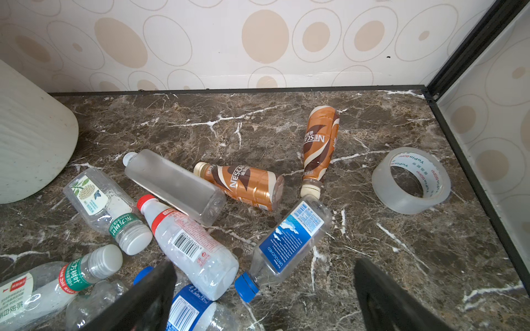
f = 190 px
Must the end effector translate rightward to align with the brown bottle at [252, 185]? -> no
Must the end effector translate rightward to align with the red cap? -> no
Must the end effector translate rightward to align with the blue-capped bottle at [289, 242]? -> yes
Determine the axial distance between the fingertips and the blue-capped bottle at [289, 242]. -> Around 11.6 cm forward.
